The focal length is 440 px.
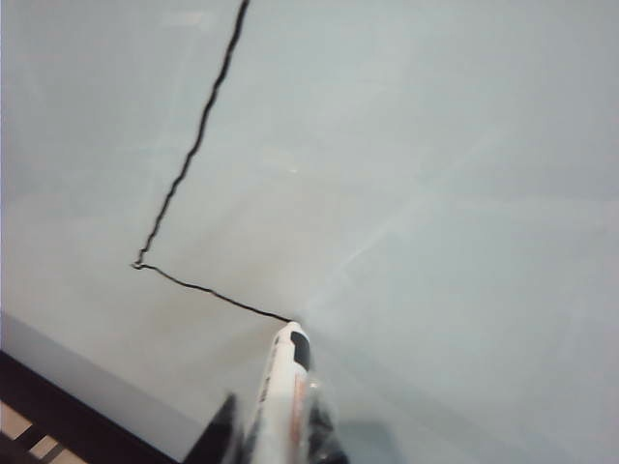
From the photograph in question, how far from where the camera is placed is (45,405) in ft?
1.393

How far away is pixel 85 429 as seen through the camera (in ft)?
1.317

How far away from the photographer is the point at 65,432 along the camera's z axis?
1.320 feet

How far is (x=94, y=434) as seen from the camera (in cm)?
39.7
